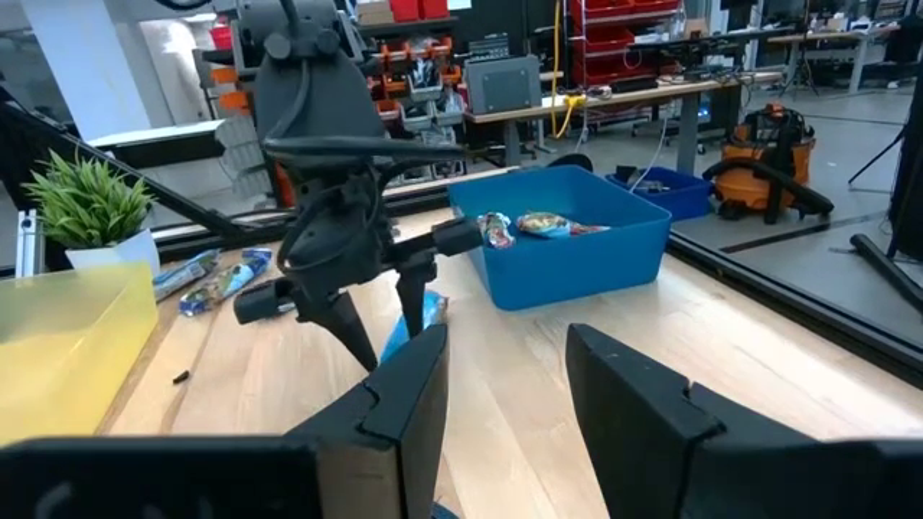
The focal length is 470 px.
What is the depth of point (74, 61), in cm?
380.7
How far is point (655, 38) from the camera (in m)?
3.405
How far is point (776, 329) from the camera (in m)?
0.374
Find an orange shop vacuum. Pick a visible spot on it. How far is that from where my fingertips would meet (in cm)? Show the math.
Where the fingertips would meet: pixel (507, 341), depth ~ 10.9 cm
Orange shop vacuum: pixel (760, 175), depth ~ 235.2 cm
Ahead = object depth - fingertip depth = 235.2 - 10.9 = 224.3 cm
Right of the fingertips ~ 149.7 cm
Down from the fingertips ~ -45.5 cm
Total distance = sqrt(ahead**2 + right**2 + down**2) = sqrt(224.3**2 + 149.7**2 + (-45.5)**2) = 273.5 cm
